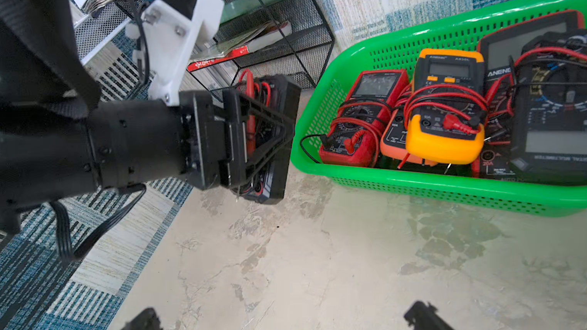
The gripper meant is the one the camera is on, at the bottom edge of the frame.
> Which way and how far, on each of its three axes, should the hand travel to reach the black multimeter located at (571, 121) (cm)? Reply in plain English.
For the jaws to reach the black multimeter located at (571, 121), they need to travel 23.0 cm right, 3.1 cm up and 14.6 cm forward.
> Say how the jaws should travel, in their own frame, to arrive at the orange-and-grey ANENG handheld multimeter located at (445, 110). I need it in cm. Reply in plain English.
My fingers reach the orange-and-grey ANENG handheld multimeter located at (445, 110) once I move 16.1 cm right, 2.6 cm up and 20.4 cm forward.
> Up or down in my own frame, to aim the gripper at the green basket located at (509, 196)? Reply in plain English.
In the gripper frame, the vertical direction toward the green basket located at (509, 196) is down.
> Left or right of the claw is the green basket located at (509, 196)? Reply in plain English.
With the gripper as reference, the green basket located at (509, 196) sits to the right.
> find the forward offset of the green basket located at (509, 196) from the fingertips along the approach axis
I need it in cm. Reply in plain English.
The fingertips would come level with the green basket located at (509, 196) after a forward move of 13.4 cm.
